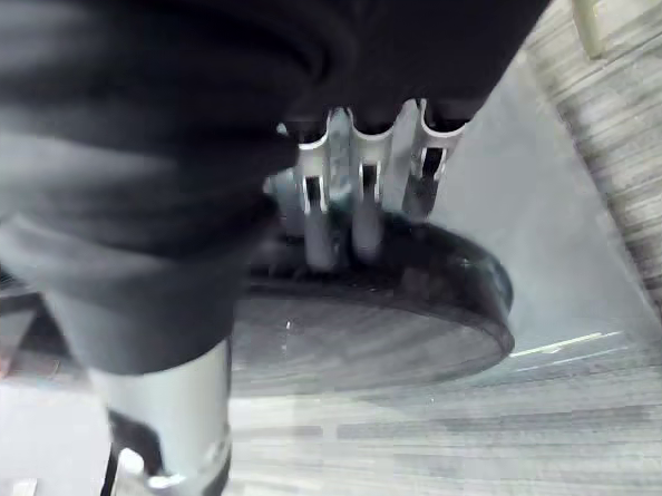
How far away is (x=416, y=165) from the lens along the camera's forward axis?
13.6 centimetres

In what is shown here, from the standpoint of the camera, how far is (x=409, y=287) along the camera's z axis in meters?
0.200

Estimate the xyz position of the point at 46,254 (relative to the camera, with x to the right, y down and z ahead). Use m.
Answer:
(-0.046, 0.001, 0.054)

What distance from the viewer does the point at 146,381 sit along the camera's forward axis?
2.73 inches

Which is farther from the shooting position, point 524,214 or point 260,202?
point 524,214

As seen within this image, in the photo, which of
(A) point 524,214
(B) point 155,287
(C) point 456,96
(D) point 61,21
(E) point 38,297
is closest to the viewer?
(D) point 61,21

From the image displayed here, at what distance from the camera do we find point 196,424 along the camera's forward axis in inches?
3.14

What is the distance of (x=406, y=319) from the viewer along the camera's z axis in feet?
0.684

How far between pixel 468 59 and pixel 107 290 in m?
0.083

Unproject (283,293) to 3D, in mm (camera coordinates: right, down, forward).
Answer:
(-24, 23, 175)

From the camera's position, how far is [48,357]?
22.8 centimetres

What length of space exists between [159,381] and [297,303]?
115 mm

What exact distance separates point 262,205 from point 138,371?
4.2cm

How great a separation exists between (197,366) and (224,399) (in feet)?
0.060

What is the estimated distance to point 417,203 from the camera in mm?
157

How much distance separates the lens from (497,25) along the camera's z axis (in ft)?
0.229

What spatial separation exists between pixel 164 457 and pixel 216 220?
0.204 feet

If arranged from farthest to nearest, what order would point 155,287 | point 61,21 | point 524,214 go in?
point 524,214
point 155,287
point 61,21

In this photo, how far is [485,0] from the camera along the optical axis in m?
0.064

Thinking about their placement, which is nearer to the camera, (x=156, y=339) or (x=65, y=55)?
(x=65, y=55)

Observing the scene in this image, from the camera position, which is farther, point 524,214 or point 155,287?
point 524,214

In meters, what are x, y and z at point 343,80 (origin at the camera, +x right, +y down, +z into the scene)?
(0.002, -0.034, 0.075)

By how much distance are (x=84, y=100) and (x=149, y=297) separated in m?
0.032
